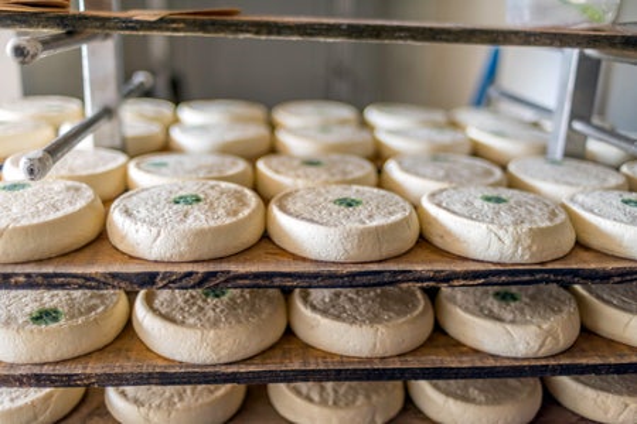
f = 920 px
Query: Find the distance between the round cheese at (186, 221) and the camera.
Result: approximately 781 mm
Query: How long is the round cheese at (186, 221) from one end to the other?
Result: approximately 135 mm
